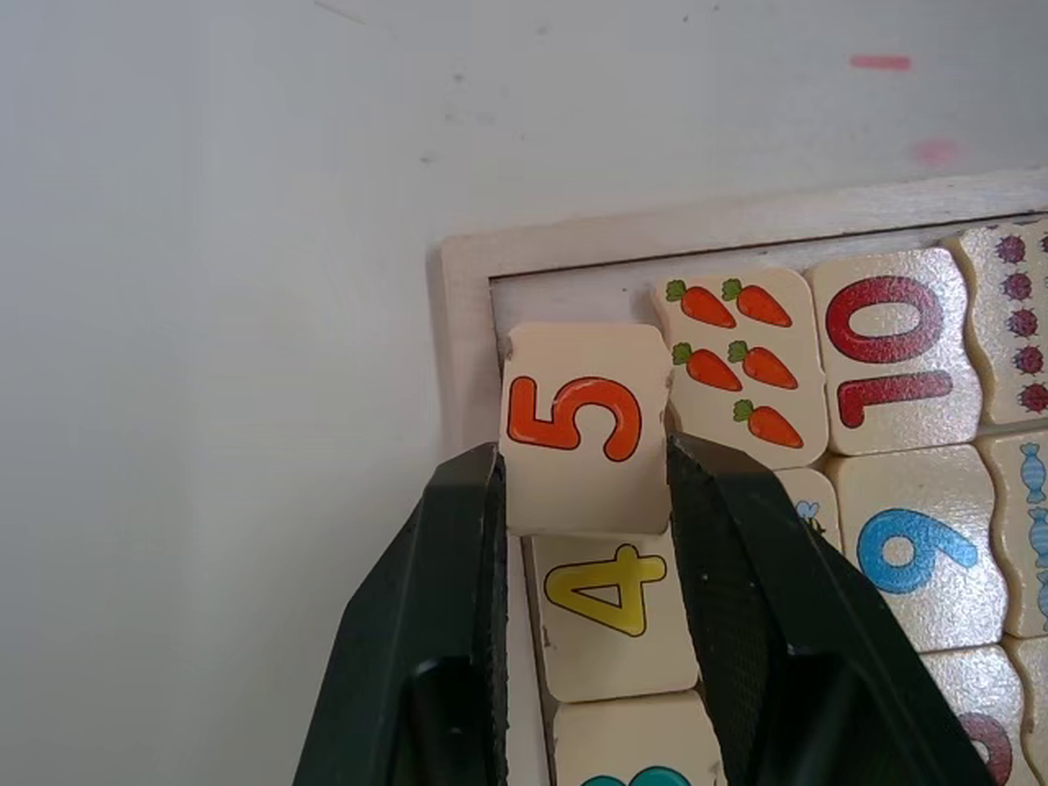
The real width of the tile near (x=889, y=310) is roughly 2.6 cm.
